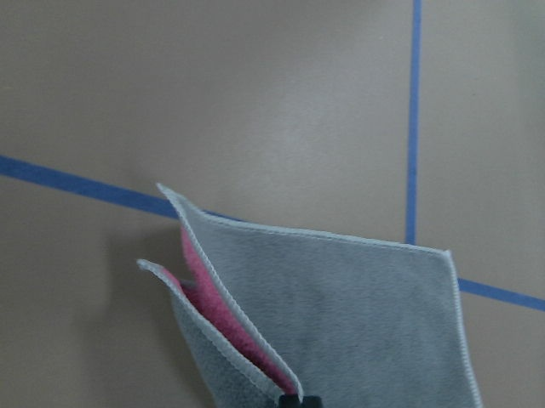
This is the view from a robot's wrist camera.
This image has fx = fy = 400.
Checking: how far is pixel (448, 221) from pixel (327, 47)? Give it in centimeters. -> 17.3 centimeters.
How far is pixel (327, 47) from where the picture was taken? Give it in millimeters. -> 317 millimeters.
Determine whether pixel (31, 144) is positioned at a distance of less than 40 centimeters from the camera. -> Yes.
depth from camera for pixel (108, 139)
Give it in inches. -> 9.0 inches.
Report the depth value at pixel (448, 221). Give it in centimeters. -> 32.5 centimeters.
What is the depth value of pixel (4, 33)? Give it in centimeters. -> 22.0 centimeters.
